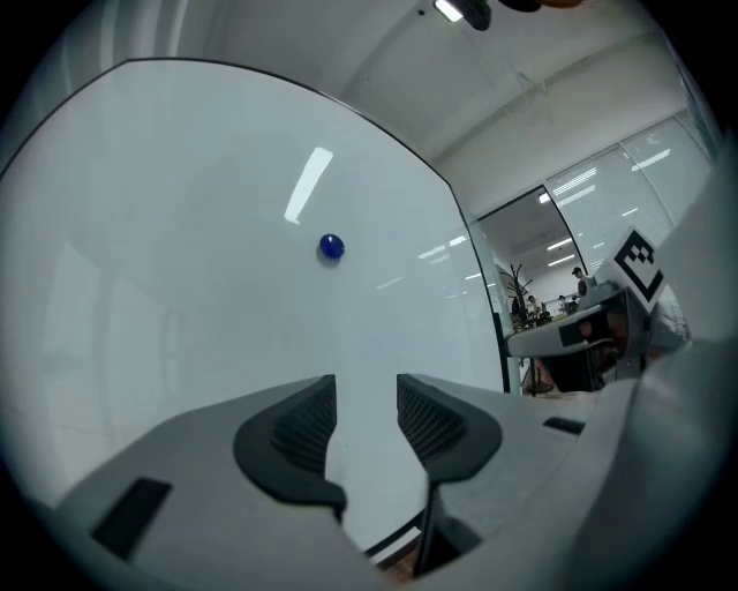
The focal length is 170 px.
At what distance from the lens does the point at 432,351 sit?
9.84 inches

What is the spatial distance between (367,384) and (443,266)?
28.8cm

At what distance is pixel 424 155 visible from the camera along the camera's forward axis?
6.504 feet

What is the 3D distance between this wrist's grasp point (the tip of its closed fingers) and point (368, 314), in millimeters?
93

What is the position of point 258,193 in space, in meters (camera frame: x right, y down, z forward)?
(-0.118, -0.106, 0.157)

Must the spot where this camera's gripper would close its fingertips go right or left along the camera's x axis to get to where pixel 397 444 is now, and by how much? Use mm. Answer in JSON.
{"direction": "right", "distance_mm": 28}

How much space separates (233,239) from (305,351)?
12.2 cm

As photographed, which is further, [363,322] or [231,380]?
[363,322]

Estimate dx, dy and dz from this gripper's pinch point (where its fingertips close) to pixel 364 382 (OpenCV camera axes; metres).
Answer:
(-0.010, 0.043, 0.060)

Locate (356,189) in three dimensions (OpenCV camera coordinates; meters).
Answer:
(-0.016, -0.161, 0.255)

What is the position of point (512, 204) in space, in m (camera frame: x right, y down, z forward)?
(1.719, -1.020, 1.582)

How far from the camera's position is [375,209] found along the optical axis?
267 millimetres

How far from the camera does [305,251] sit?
0.571ft

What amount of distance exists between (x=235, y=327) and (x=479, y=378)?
1.448ft

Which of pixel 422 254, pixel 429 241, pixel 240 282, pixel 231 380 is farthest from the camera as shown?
pixel 429 241

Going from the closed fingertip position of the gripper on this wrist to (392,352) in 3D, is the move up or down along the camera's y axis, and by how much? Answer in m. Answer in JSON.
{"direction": "down", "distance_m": 0.022}

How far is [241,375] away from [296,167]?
0.25 meters

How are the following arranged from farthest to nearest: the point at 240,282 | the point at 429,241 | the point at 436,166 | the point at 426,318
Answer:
the point at 436,166 > the point at 429,241 > the point at 426,318 > the point at 240,282

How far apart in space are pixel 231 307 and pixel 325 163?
0.24 meters

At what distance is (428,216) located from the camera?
1.272 ft

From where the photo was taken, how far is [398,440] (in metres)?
0.17

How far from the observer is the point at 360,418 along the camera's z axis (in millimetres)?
154

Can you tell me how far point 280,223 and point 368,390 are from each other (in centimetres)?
19.9

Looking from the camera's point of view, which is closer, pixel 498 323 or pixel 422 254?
pixel 422 254

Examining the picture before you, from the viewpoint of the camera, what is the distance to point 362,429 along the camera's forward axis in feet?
0.49

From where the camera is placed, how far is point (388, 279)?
236 millimetres
